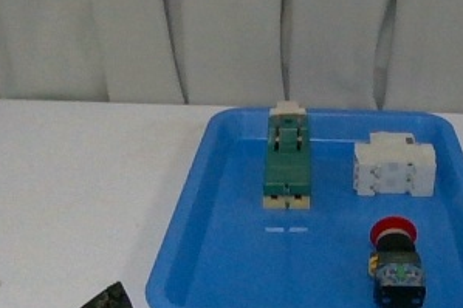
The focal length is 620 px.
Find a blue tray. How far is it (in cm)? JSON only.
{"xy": [240, 263], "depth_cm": 51.3}
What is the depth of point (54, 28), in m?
0.709
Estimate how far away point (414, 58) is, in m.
0.709
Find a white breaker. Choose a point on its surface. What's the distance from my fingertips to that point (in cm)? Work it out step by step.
Where the fingertips would meet: at (370, 294), depth ~ 10.2 cm
White breaker: at (390, 163), depth ~ 58.5 cm
Ahead = object depth - fingertip depth = 58.5 - 10.2 = 48.3 cm
Right of the fingertips ~ 6.1 cm
Down from the fingertips ~ -2.2 cm
Total distance = sqrt(ahead**2 + right**2 + down**2) = sqrt(48.3**2 + 6.1**2 + (-2.2)**2) = 48.7 cm
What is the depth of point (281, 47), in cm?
71.5
